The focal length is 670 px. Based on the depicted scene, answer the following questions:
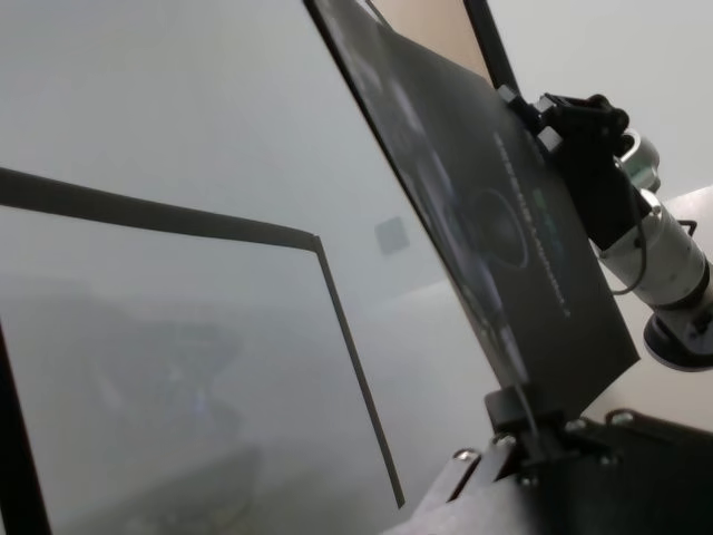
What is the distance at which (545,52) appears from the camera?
1.616 metres

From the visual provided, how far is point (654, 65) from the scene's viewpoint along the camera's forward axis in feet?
5.140

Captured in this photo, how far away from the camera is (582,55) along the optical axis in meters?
1.598

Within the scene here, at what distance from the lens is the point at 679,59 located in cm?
155.2

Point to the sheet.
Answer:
(489, 202)

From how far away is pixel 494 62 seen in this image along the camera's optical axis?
1573 millimetres

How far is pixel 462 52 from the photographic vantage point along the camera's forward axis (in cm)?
153.4

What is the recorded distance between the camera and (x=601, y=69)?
1.596 m

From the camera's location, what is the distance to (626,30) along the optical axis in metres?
1.567

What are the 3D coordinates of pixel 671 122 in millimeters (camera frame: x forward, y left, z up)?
(1581, -717, 370)

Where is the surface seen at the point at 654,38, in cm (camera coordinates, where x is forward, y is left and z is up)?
(155.7, -66.7, 55.6)
